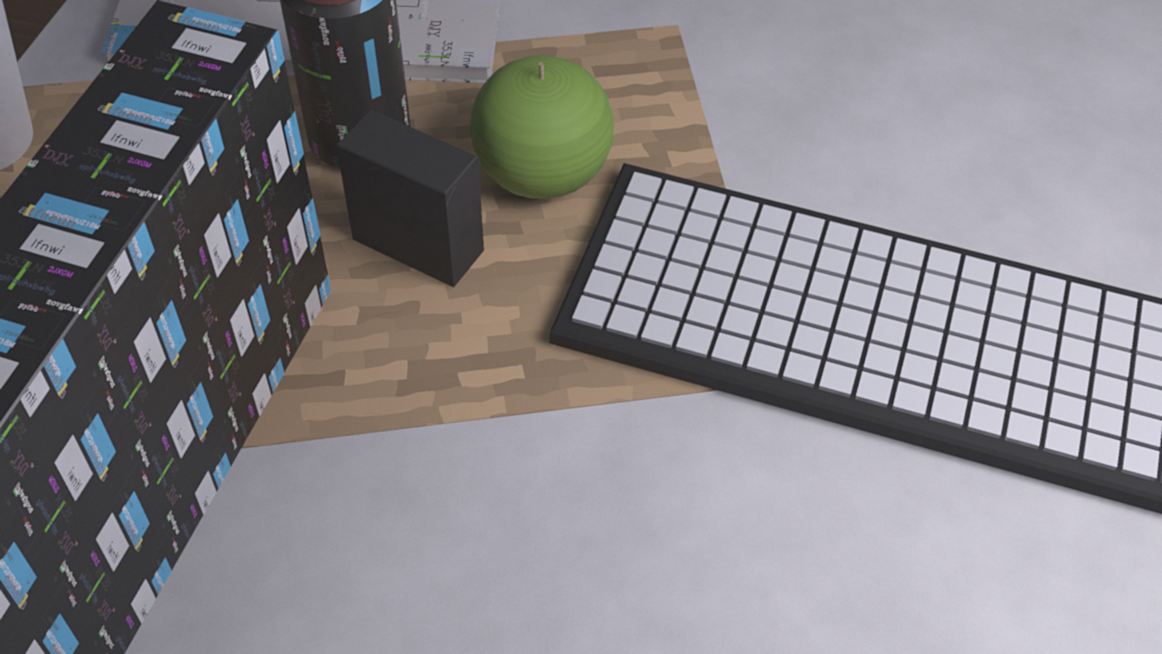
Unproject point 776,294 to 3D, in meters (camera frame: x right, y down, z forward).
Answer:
(0.105, -0.018, 0.757)

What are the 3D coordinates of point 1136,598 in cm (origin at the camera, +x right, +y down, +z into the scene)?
(26.4, 12.9, 67.1)

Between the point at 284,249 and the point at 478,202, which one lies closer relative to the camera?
the point at 284,249

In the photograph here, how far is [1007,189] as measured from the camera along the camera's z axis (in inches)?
32.64

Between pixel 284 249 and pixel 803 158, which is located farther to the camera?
pixel 803 158

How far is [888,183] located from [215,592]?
1.448 feet

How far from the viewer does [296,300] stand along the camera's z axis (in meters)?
0.731

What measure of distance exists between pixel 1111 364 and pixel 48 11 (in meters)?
1.799

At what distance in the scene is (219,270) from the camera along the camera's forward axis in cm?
63.5

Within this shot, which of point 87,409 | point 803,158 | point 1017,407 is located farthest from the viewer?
point 803,158

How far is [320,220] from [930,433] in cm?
35.6

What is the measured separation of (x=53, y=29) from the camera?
90.2 cm

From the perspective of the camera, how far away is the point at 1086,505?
27.62 inches

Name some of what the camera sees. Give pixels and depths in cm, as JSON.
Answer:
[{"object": "box", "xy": [412, 197], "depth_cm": 73.4}]

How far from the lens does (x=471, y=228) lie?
0.764 meters

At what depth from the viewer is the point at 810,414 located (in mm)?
727

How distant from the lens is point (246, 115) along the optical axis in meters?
0.620

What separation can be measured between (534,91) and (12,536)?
0.366m
